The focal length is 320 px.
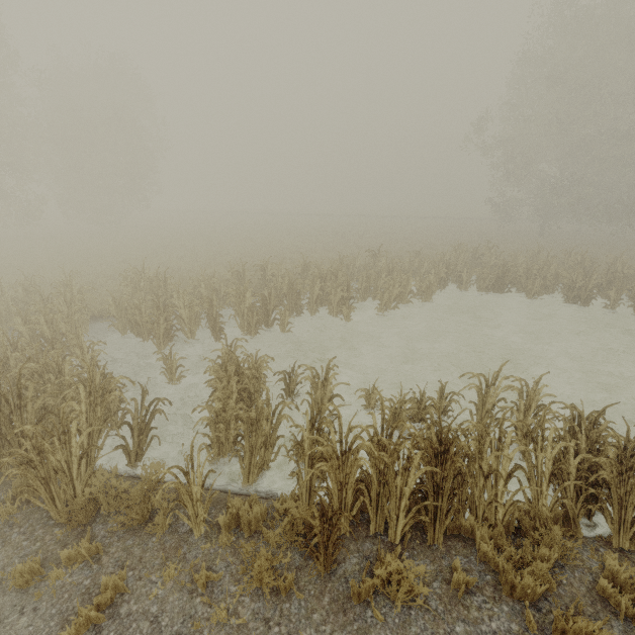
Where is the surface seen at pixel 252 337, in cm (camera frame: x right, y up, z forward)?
(-227, -68, 1126)

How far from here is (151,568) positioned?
4142 millimetres

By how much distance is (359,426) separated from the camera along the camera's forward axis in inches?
173

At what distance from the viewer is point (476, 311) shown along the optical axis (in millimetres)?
14985

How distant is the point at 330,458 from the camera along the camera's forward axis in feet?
13.4

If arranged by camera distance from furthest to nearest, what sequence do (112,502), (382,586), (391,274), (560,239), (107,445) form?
(560,239) > (391,274) > (107,445) > (112,502) > (382,586)

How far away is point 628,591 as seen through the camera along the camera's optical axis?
3879 millimetres

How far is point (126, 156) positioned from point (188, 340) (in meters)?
29.9

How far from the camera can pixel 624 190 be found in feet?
89.1

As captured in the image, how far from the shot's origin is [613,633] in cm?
358

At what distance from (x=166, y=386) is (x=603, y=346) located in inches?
588

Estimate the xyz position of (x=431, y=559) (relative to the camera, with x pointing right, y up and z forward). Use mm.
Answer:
(1510, -3212, 4279)

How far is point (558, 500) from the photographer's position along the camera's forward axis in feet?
15.7

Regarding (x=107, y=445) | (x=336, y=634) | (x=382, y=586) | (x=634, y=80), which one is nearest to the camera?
(x=336, y=634)

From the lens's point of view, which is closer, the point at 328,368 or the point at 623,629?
the point at 623,629

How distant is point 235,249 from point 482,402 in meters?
21.6

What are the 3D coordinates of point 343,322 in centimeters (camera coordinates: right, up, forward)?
(100, -17, 1254)

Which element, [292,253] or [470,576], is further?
[292,253]

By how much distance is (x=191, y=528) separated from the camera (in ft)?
15.2

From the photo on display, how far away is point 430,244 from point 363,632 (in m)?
25.4

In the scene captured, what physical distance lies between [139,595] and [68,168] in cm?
3490

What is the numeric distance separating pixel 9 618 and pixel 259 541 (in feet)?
9.31

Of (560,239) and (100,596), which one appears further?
(560,239)
